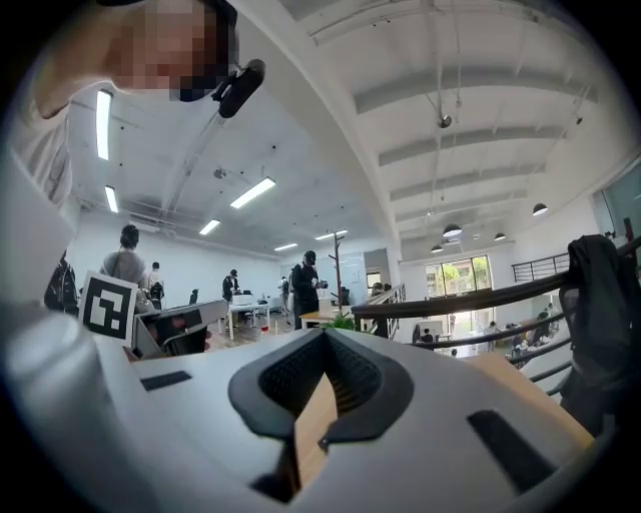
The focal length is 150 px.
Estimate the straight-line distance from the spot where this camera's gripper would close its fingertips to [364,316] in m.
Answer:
0.85

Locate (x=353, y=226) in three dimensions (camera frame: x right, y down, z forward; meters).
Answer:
(1.224, -1.132, 6.138)

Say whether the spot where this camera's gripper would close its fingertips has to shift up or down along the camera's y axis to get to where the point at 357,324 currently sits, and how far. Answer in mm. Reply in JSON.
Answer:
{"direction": "down", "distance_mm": 375}

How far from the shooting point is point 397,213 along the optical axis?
5.37 metres

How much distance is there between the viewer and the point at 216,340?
2.94 metres

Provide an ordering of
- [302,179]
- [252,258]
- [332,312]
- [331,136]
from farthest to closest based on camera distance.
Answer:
[252,258] > [302,179] > [332,312] > [331,136]

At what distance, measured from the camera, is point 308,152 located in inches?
107.94

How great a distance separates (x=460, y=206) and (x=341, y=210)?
14.455 feet

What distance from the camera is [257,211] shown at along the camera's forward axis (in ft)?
15.87

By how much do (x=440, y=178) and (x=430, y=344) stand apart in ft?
15.57

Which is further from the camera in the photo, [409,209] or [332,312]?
[409,209]

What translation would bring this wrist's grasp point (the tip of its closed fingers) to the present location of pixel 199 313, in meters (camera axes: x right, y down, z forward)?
(-0.154, 0.023, 0.051)

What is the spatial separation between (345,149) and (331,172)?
2.64m

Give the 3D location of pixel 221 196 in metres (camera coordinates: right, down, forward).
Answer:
(-2.895, -1.638, 3.701)

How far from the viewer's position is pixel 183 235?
12.868 feet

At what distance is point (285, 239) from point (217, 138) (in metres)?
5.39

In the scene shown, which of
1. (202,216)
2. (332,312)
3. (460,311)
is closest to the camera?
(460,311)

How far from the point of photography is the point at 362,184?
4.858 feet

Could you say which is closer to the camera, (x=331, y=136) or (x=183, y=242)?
(x=331, y=136)

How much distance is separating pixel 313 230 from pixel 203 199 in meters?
4.35

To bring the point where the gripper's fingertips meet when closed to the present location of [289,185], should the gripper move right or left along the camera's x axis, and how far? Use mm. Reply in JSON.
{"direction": "left", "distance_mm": 878}

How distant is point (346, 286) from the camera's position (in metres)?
5.98

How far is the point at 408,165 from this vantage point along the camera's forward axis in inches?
122.83

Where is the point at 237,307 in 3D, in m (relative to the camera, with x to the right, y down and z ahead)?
(-2.153, 1.330, 3.409)

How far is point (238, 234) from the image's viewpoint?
5646 millimetres

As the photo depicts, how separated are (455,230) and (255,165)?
5.07 meters
